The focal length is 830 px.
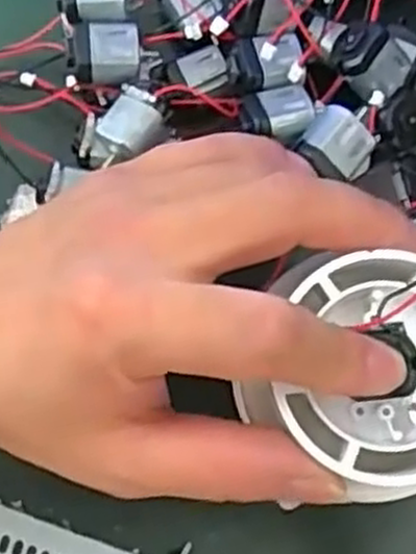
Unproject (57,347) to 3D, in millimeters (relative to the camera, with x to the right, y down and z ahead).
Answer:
(-34, 16, 188)

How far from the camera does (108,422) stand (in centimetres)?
19.8

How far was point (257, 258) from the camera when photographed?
19.7cm

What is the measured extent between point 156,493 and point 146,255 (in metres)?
0.058

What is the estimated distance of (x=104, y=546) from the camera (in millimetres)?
270

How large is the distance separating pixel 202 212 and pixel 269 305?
0.107 ft

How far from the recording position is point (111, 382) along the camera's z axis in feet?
0.615

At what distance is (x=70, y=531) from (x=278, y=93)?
15.5cm

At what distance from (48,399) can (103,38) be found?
127 millimetres

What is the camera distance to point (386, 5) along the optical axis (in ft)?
0.945

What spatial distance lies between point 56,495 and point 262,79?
0.149 meters

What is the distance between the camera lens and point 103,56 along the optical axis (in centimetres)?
26.3

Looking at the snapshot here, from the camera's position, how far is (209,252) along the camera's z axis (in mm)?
193

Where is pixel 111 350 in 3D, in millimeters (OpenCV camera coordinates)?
(-21, 16, 182)

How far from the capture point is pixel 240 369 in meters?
0.182

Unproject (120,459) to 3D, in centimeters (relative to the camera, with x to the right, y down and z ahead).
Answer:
(-2.1, 4.3, 20.1)

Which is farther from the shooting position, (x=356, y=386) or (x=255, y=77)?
(x=255, y=77)

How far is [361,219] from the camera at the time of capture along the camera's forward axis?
196 millimetres

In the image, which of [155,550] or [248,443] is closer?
[248,443]

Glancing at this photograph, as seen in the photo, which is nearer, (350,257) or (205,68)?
(350,257)
